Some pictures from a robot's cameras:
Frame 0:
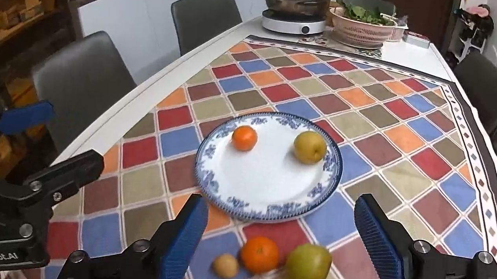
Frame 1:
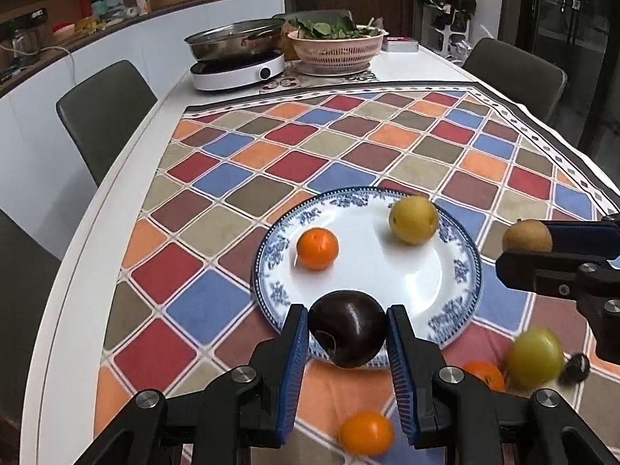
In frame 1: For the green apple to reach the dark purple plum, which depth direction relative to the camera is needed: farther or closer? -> closer
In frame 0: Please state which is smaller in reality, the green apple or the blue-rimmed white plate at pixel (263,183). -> green apple
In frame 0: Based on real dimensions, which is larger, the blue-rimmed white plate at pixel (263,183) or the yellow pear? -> blue-rimmed white plate
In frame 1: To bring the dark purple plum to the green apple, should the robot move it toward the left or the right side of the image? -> right
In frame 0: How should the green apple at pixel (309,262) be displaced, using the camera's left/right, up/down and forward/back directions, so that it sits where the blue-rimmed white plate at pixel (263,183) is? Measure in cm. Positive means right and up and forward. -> (-5.3, 5.4, 12.4)
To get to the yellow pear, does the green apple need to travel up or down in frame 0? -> up
